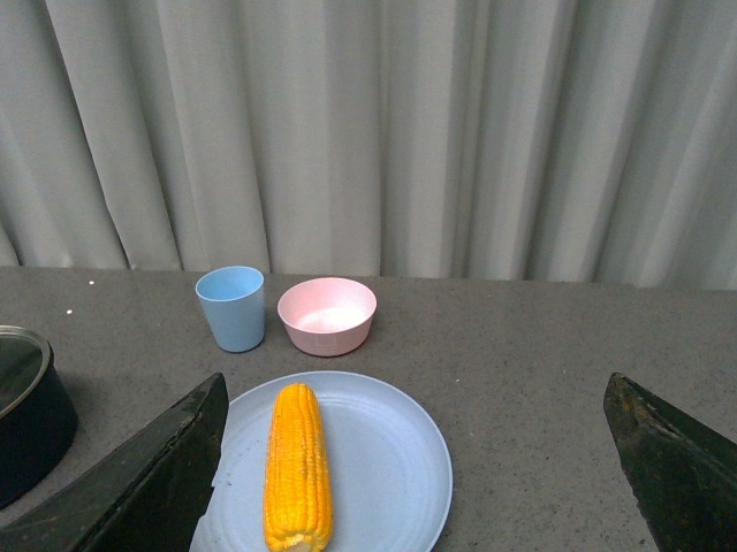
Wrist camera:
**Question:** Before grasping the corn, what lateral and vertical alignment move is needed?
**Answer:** 6.0 centimetres to the left, 23.2 centimetres down.

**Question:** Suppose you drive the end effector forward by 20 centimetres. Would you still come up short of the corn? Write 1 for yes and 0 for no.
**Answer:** 0

